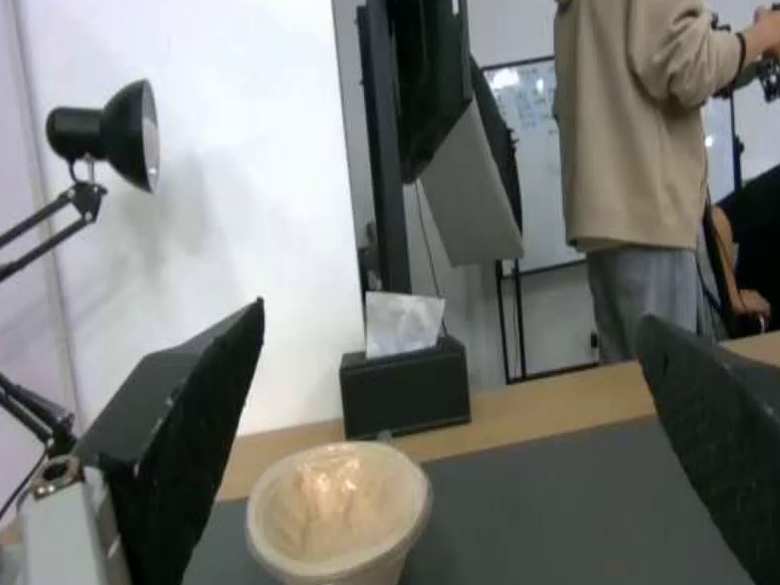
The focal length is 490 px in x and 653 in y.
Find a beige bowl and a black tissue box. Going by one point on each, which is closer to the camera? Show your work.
Beige bowl: at (337, 514), depth ~ 47.9 cm
Black tissue box: at (410, 392), depth ~ 75.3 cm
Compare the depths: 47.9 < 75.3
Closer: beige bowl
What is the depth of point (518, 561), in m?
0.431
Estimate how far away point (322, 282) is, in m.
0.902
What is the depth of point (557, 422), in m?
0.719
